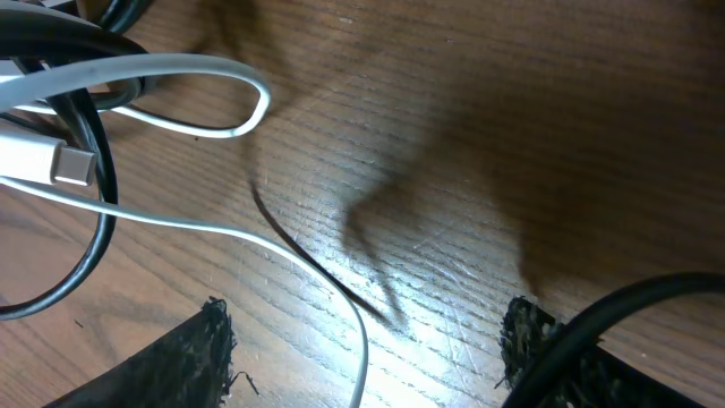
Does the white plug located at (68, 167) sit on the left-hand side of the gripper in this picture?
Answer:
Yes.
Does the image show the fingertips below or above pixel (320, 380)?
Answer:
Above.
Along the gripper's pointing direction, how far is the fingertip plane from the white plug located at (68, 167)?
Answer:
~2.2 cm.
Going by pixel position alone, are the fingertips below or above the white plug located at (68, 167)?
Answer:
Below.
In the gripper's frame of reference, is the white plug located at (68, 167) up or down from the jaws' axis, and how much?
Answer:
Up 3.8 cm.
